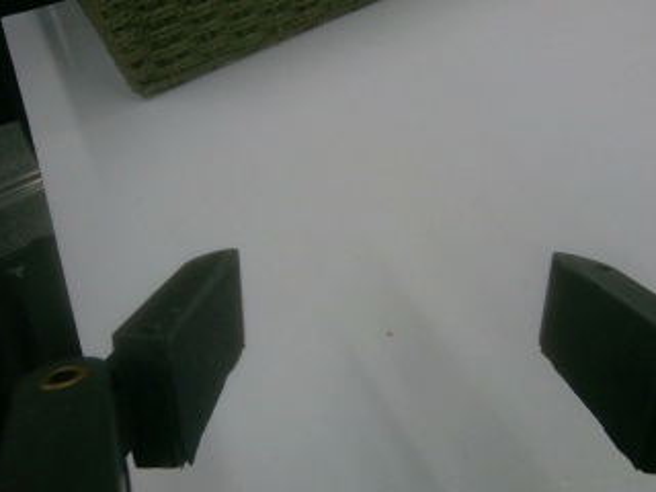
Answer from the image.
Comparing the spot at (271, 470) with the spot at (89, 365), the nearer to the camera is the spot at (89, 365).
Of the pair the basket at (206, 31) and the spot at (495, 201), the one farther out is the basket at (206, 31).
The real-world distance between the spot at (495, 201) and the basket at (206, 31) is approximately 22.7 cm.
When the spot at (3, 128) and the spot at (398, 247) are compared by distance to the camera, the closer is the spot at (398, 247).
A string stretched from the spot at (89, 365) to the spot at (628, 363) would measure 8.7 cm.
Straight-line distance, the spot at (271, 470) to the spot at (179, 458): 11.7 cm.
From where the picture was taken, the spot at (628, 363) is about 7.2 cm away.
The estimated distance from the spot at (3, 128) to the spot at (398, 247) is 151.0 cm.
